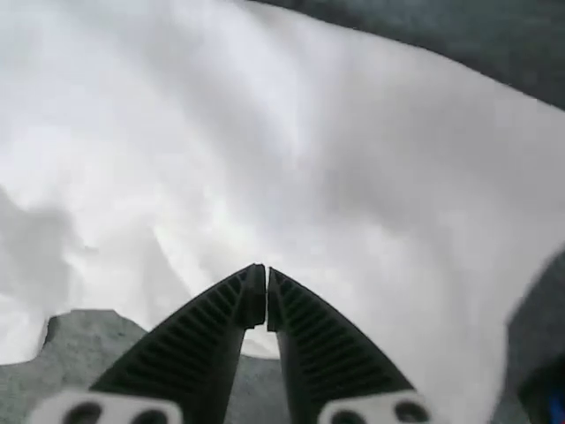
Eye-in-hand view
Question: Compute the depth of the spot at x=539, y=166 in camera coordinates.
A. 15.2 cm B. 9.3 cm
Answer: A.

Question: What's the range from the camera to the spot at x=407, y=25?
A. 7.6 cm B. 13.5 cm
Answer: B.

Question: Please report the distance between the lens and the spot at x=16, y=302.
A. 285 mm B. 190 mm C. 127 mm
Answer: B.

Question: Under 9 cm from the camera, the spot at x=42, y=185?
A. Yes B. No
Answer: B.

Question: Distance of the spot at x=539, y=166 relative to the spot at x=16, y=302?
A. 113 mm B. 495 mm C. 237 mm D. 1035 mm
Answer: C.

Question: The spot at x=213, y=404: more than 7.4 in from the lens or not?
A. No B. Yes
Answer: A.

